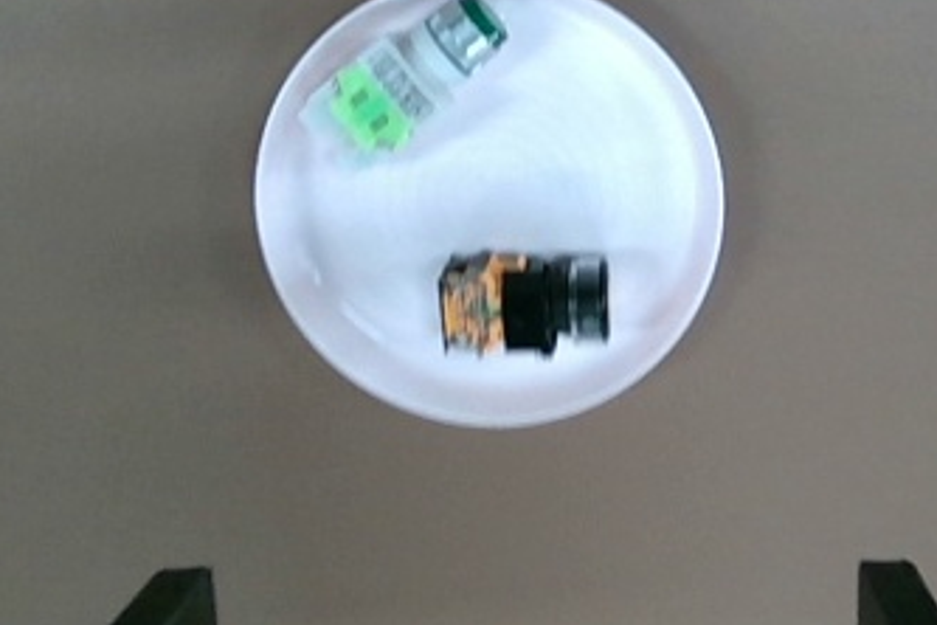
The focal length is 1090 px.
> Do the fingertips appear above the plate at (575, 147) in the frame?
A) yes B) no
B) no
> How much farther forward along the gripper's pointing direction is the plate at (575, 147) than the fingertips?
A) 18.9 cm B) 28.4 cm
B) 28.4 cm
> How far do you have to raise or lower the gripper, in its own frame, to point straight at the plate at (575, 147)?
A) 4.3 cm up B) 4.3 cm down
A) 4.3 cm up
